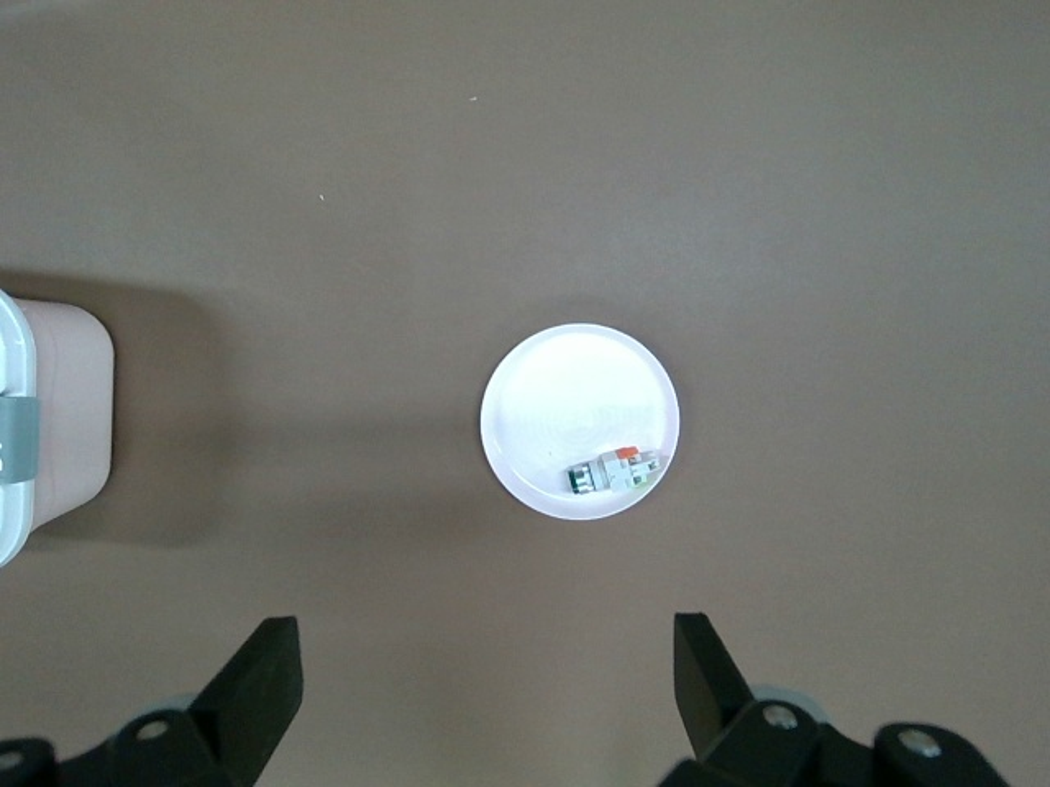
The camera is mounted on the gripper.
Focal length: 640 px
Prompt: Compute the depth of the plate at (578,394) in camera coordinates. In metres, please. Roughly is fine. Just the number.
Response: 0.60

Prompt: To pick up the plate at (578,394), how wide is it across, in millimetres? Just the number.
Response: 184

